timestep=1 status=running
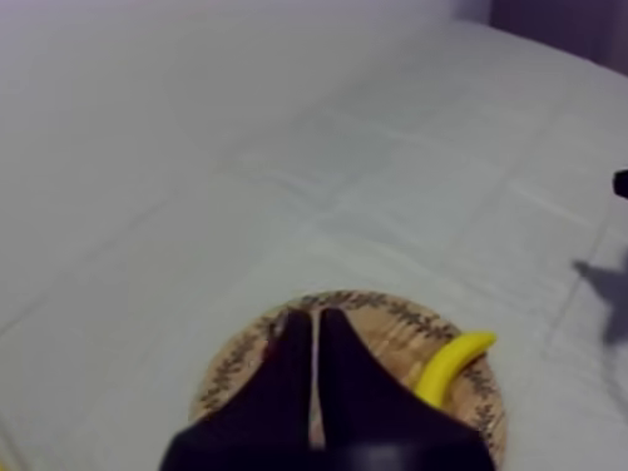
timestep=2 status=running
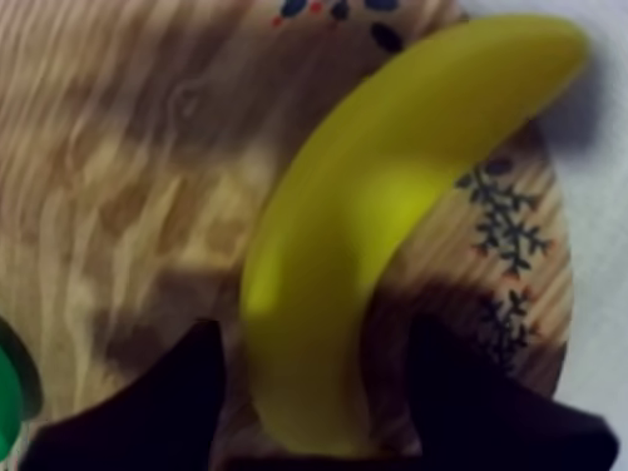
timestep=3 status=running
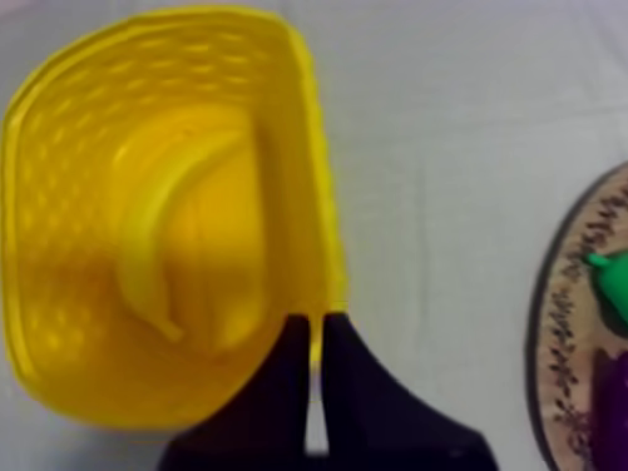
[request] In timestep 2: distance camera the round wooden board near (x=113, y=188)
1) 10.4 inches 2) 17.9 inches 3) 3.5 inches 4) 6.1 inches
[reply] 4) 6.1 inches
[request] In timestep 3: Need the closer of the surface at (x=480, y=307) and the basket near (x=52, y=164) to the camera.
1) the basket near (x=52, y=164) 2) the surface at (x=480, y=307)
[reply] 1) the basket near (x=52, y=164)
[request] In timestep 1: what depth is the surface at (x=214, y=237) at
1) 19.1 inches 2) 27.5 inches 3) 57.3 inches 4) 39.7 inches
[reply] 2) 27.5 inches
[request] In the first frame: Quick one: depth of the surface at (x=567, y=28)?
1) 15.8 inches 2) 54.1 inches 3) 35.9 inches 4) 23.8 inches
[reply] 2) 54.1 inches
